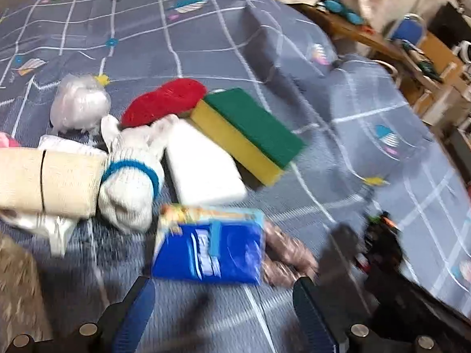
Operator: Can I get the width of the blue tissue pack?
A: 86 mm
B: 51 mm
Robot: B
Operator: Okay, and how long is the blue tissue pack?
A: 51 mm
B: 35 mm
C: 73 mm
Robot: C
Operator: Depth estimate for the blue tissue pack, please.
A: 365 mm
B: 244 mm
C: 163 mm
D: 109 mm
Robot: C
